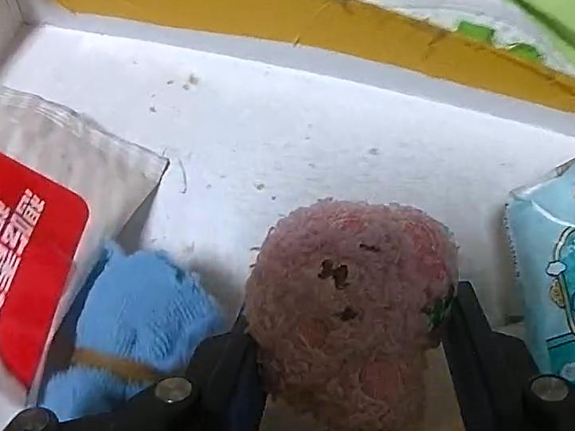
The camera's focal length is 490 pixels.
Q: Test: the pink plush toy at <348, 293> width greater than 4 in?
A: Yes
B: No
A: B: No
